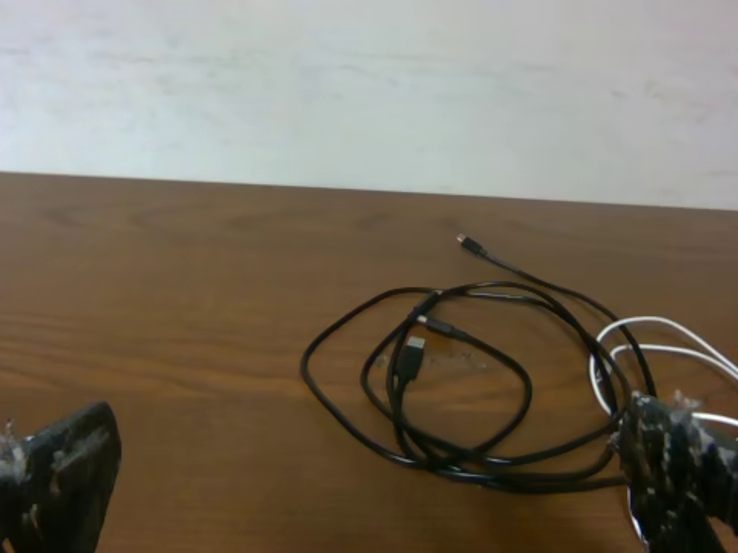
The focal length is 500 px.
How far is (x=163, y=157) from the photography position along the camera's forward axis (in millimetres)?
582

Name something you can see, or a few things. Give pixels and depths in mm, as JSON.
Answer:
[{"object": "wall", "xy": [332, 77], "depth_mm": 536}]

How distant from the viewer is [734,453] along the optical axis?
7.1 cm

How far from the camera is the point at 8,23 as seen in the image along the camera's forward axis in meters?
0.51

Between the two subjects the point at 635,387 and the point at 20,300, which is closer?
the point at 635,387

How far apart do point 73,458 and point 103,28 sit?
0.57m

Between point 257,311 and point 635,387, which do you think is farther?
point 257,311

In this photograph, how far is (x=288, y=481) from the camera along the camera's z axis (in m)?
0.27

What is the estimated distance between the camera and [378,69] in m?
0.53

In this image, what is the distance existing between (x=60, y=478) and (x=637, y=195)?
2.180 feet

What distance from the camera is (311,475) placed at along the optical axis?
0.27 metres

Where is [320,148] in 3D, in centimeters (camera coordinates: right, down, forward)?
(-5.6, -14.9, 57.6)

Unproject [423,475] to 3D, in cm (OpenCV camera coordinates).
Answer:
(3.0, 11.1, 27.8)

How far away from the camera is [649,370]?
1.168 feet

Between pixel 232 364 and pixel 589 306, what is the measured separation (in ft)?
0.97

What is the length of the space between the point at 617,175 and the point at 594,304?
0.24 metres

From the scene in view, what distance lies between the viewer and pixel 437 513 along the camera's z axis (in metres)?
0.26

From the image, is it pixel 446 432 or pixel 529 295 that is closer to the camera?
pixel 446 432
